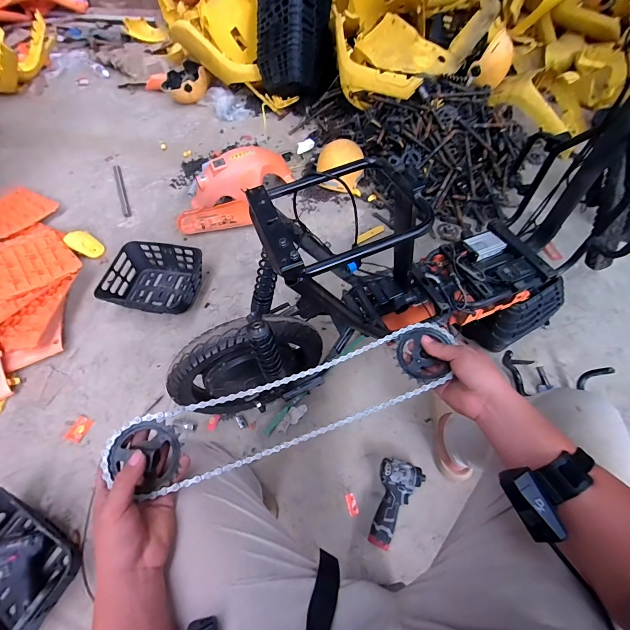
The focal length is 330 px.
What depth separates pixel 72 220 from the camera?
136.2cm

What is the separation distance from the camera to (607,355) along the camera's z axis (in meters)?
0.939

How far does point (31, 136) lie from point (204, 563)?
2.196m

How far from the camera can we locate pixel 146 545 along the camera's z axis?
1.139 ft

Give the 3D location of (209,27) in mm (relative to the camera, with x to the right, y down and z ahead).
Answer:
(-488, -1329, 1506)

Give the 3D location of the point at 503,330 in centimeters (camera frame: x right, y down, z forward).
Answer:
(52.5, 4.2, 90.6)

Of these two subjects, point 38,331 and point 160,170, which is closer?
point 38,331

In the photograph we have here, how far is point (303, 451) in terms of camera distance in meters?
0.890

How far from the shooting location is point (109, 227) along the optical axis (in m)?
1.353

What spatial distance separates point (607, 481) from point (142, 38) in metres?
2.743

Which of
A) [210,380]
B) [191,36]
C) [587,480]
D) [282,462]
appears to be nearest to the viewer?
[587,480]

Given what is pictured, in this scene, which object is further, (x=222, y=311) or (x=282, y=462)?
(x=222, y=311)

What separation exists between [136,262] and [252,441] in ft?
2.583

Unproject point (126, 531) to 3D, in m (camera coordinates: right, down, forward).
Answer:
(-0.193, 0.222, 0.334)

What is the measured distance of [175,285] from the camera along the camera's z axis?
1196 millimetres

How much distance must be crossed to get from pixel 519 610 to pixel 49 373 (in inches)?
49.81

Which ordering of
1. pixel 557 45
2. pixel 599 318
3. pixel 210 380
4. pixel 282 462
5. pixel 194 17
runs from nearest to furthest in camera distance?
pixel 210 380
pixel 282 462
pixel 599 318
pixel 557 45
pixel 194 17

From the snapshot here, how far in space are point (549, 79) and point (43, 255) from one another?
2.023 metres

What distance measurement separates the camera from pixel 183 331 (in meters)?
1.105

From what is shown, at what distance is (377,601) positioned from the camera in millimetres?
416

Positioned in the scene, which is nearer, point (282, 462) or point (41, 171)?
point (282, 462)

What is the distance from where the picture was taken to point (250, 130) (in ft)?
5.258

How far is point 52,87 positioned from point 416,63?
1.972 metres
